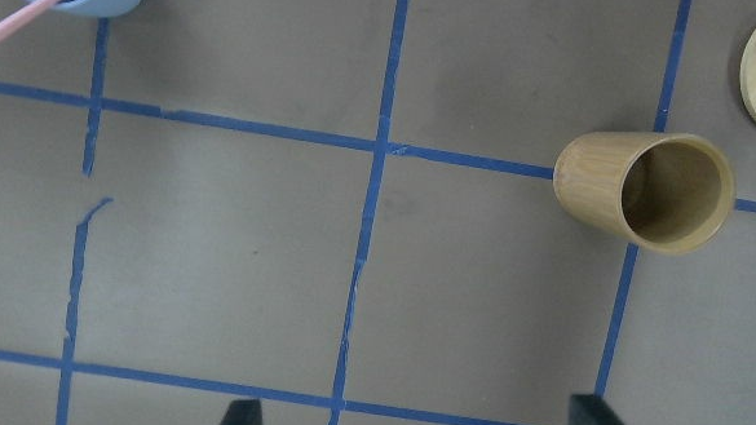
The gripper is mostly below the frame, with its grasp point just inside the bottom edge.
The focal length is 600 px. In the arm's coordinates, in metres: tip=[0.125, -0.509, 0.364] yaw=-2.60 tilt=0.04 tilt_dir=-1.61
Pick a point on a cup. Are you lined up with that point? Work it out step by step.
Cup: at (659, 189)
Where the gripper would land: (373, 235)
Gap right in the image: about 0.240 m
Gap up in the image: about 0.038 m
Image right, in the arm's axes = (cos(yaw), sin(yaw)) = (cos(-2.60), sin(-2.60)) = (-0.857, -0.516)
Image up, in the arm's axes = (-sin(yaw), cos(yaw)) = (0.516, -0.857)
Move = gap right * image right + gap up * image up = 0.240 * (-0.857, -0.516) + 0.038 * (0.516, -0.857) = (-0.186, -0.156) m
Target = tip + move = (0.125, -0.509) + (-0.186, -0.156) = (-0.061, -0.665) m
Length of the move = sqrt((-0.186)^2 + (-0.156)^2) = 0.243 m
Lined up (within 0.02 m)? 0.243 >= 0.02, so no
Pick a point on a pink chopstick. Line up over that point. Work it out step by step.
Pink chopstick: at (5, 27)
Where the gripper would land: (373, 235)
Gap right in the image: about -0.219 m
Gap up in the image: about 0.150 m
Image right, in the arm's axes = (cos(yaw), sin(yaw)) = (cos(-2.60), sin(-2.60)) = (-0.857, -0.516)
Image up, in the arm's axes = (-sin(yaw), cos(yaw)) = (0.516, -0.857)
Move = gap right * image right + gap up * image up = -0.219 * (-0.857, -0.516) + 0.150 * (0.516, -0.857) = (0.265, -0.016) m
Target = tip + move = (0.125, -0.509) + (0.265, -0.016) = (0.390, -0.525) m
Length of the move = sqrt(0.265^2 + (-0.016)^2) = 0.265 m
Lined up before the move (within 0.02 m)? 0.265 >= 0.02, so no
